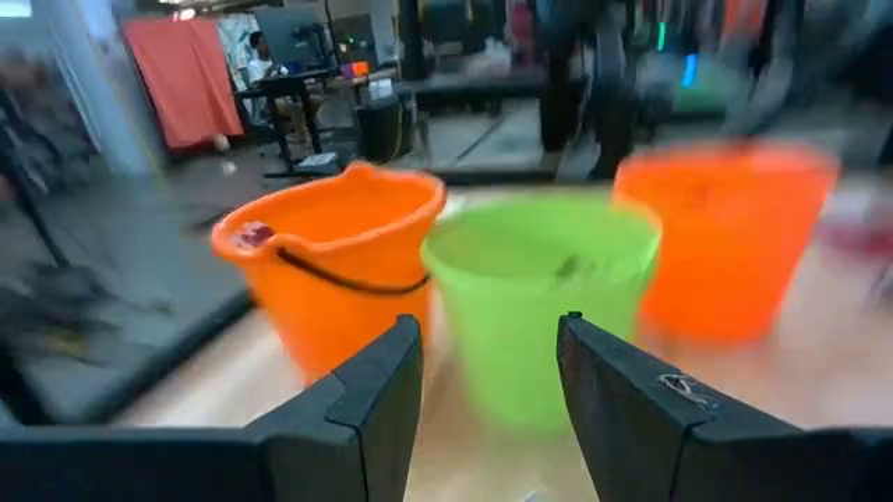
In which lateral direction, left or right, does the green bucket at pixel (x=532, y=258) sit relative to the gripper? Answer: Right.
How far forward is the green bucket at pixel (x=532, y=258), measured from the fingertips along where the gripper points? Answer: 24.9 centimeters.
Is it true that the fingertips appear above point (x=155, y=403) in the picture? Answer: Yes.
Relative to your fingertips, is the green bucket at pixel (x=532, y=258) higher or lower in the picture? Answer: Higher.
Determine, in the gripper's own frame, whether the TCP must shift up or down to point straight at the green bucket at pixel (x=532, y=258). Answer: Down.
